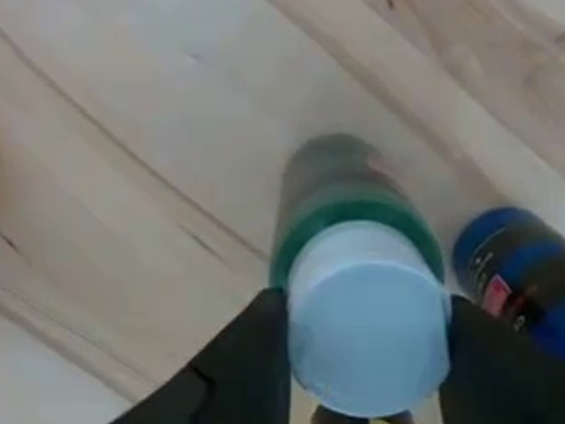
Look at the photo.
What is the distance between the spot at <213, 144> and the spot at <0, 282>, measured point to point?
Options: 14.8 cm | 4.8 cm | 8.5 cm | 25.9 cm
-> 8.5 cm
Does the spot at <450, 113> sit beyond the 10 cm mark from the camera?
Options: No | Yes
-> Yes
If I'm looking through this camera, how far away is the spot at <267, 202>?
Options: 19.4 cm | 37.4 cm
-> 19.4 cm
